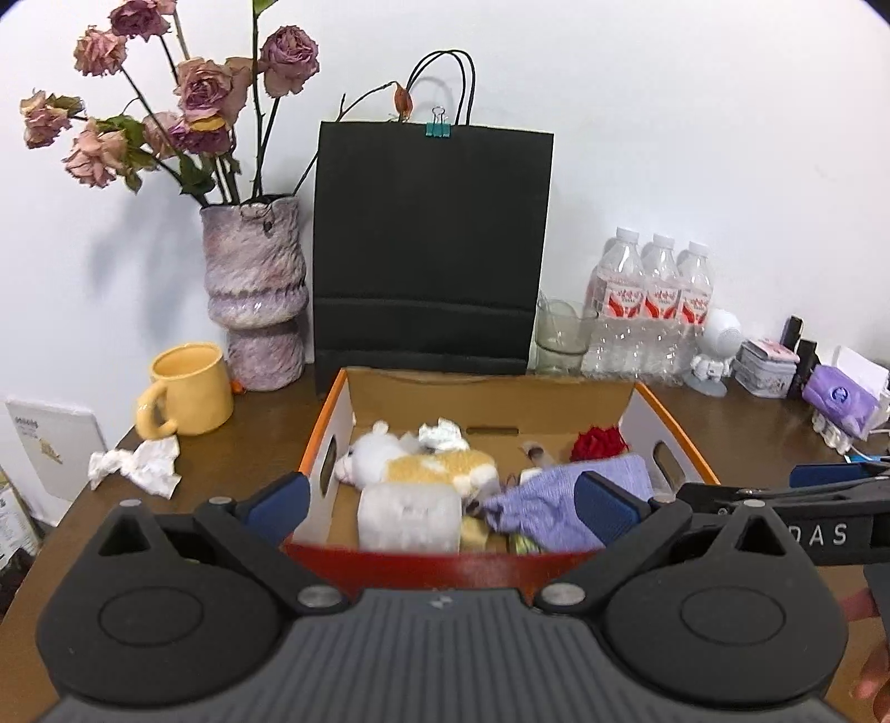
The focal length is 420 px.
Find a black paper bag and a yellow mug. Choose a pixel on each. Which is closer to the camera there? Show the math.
Black paper bag: at (428, 250), depth: about 44.2 cm
Yellow mug: at (186, 398), depth: about 39.4 cm
Compare the depths: 39.4 < 44.2
Closer: yellow mug
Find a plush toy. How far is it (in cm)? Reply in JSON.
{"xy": [422, 467], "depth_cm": 31.8}
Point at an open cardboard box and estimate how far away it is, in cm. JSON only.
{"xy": [675, 434], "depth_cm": 35.9}
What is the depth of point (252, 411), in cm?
47.3
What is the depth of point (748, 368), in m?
0.60
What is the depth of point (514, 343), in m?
0.48
